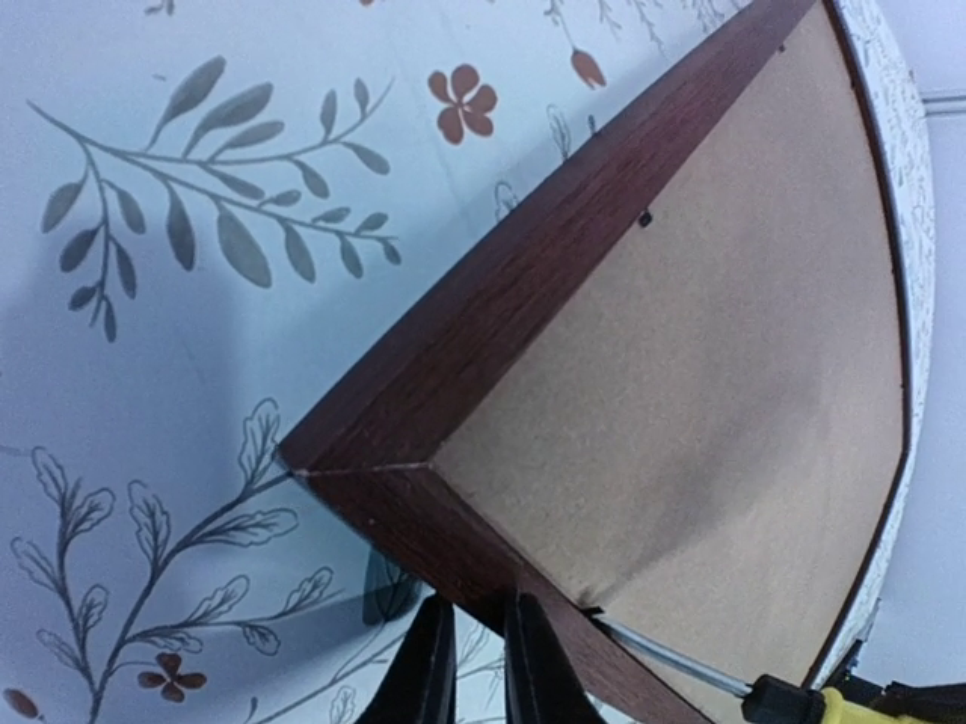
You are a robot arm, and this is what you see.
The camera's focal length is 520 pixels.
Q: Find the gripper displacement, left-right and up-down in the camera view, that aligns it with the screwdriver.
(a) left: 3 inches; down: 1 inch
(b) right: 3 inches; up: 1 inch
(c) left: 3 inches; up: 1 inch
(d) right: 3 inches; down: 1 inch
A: d
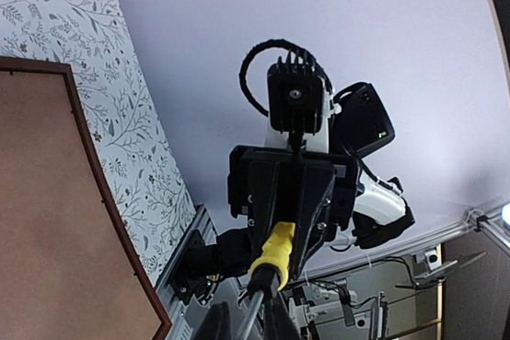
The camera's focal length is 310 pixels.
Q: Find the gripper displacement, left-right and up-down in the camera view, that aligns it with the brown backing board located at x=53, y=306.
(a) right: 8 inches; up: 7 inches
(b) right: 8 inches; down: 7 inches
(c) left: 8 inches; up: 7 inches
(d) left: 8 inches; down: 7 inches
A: d
